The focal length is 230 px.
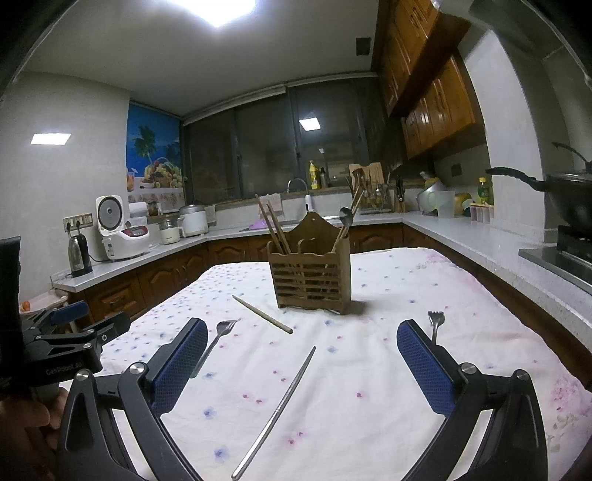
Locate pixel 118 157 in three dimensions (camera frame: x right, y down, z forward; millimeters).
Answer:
(-1465, -781, 1273)

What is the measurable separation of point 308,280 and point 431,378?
14.04 inches

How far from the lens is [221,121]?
2.165 m

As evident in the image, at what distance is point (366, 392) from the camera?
21.5cm

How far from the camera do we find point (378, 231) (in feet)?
4.606

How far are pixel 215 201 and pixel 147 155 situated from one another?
3.092ft

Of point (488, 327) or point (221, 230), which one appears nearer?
point (488, 327)

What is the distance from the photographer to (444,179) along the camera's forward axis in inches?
63.89

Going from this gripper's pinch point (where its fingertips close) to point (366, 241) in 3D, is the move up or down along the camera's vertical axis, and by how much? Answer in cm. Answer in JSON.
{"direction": "up", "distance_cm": 12.0}

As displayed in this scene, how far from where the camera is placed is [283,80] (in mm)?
1844

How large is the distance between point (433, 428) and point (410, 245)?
1.202 meters

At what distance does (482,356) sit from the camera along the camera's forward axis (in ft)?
0.673

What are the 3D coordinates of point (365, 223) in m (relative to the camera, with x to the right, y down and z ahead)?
(0.417, -0.198, 1.404)

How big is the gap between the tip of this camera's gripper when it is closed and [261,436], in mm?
153

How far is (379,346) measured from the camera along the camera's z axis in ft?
0.957

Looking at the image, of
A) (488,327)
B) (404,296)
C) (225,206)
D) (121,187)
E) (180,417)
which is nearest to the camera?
(180,417)

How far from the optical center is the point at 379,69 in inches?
58.86

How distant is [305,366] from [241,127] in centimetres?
250.9

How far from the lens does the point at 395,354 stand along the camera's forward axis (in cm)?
26.7

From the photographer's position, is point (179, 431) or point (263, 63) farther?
point (263, 63)

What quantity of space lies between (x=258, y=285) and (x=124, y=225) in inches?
55.60

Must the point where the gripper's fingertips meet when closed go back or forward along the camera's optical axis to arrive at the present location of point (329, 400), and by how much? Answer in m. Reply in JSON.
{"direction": "forward", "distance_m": 0.083}

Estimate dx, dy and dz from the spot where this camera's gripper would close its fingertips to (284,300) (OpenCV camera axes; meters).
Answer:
(-0.033, 0.058, 0.331)

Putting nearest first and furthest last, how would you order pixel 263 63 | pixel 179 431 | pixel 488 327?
pixel 179 431 < pixel 488 327 < pixel 263 63

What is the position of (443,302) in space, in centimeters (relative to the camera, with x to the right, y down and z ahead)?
(27.1, 9.2, 36.5)

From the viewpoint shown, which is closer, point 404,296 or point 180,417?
point 180,417

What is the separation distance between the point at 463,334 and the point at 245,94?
2.673 metres
